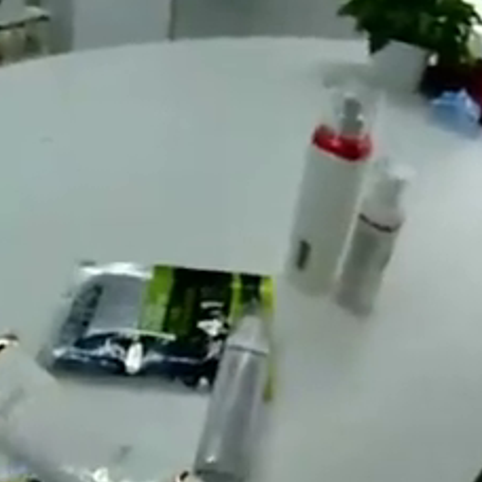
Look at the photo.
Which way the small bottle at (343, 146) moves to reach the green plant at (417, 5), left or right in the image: right.
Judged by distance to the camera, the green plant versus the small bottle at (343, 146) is farther.
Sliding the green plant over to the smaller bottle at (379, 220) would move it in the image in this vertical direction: down.
